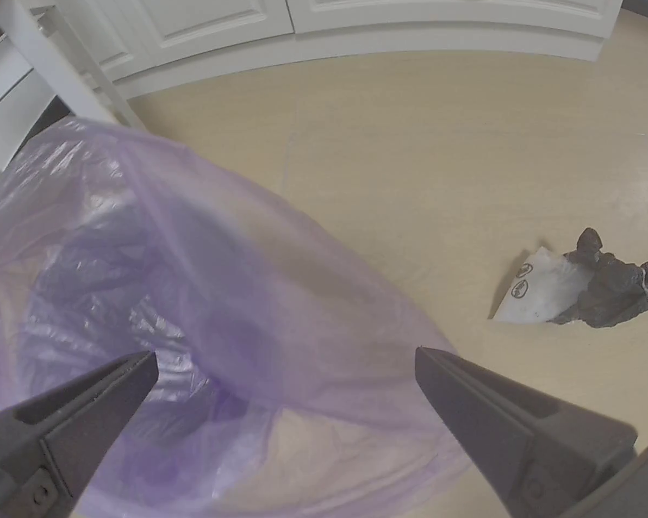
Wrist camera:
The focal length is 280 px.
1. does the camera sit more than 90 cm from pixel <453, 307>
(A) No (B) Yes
A
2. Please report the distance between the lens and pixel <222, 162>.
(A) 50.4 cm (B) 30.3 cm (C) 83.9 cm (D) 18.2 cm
A
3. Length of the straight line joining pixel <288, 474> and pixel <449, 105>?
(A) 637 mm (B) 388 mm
A
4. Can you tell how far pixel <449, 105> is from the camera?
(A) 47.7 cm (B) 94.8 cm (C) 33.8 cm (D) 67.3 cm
A
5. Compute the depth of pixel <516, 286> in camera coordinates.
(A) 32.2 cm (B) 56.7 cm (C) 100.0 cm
A
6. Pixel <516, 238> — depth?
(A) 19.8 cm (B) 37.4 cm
B
